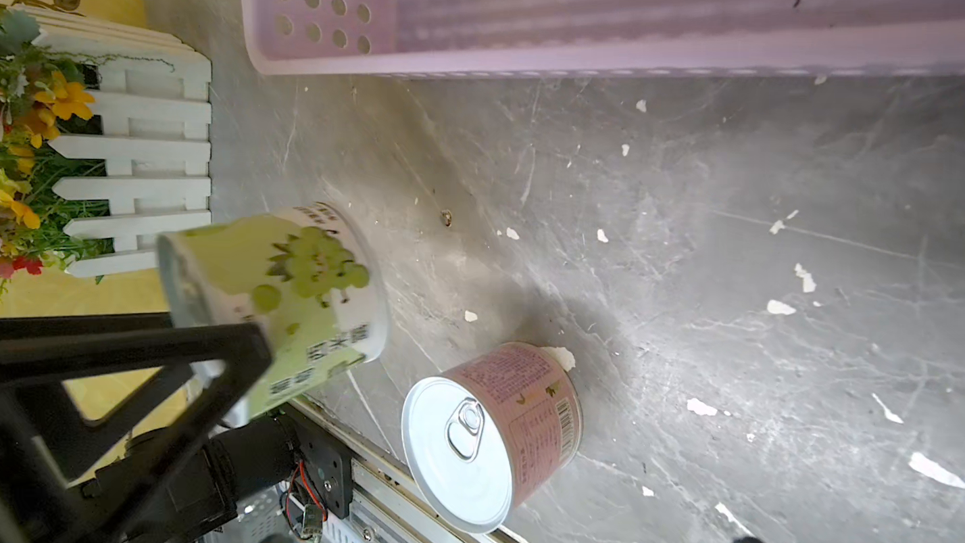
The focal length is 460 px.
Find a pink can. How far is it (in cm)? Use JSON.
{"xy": [491, 418], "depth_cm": 20.7}
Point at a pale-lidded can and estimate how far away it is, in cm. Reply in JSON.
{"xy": [280, 271], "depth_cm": 17.0}
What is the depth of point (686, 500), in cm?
22.1
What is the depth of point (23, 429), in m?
0.112
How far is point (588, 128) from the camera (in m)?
0.217
